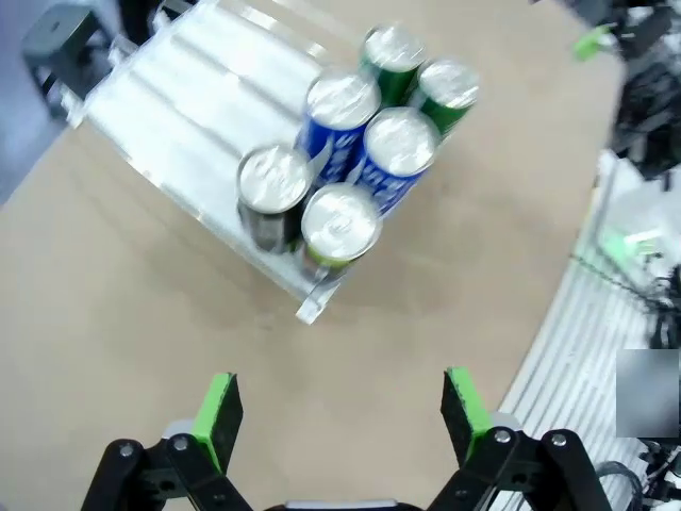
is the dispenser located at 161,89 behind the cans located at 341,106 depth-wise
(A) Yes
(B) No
A
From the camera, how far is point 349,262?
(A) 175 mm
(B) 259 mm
B
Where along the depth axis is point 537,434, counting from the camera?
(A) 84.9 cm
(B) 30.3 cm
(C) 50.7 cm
C
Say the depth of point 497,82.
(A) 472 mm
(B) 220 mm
A
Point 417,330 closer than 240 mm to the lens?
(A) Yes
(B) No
B
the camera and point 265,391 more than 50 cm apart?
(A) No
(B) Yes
A
